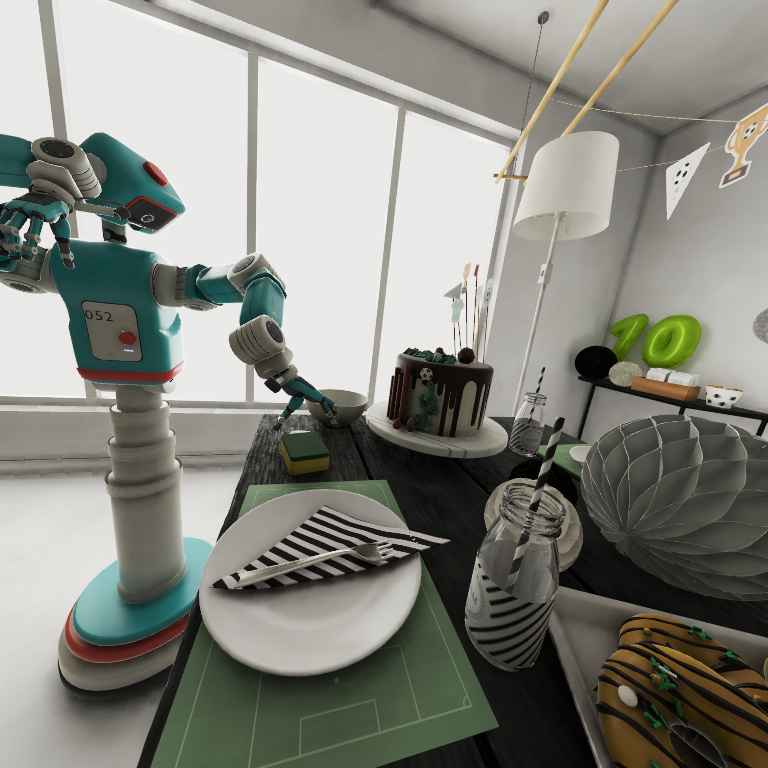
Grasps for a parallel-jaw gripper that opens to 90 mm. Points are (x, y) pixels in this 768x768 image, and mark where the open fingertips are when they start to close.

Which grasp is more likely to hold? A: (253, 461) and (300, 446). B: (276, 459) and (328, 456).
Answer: B

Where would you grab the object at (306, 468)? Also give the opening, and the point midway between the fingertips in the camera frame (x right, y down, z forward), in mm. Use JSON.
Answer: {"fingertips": [[281, 473], [335, 464]], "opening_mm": 89, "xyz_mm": [-121, 139, 457]}

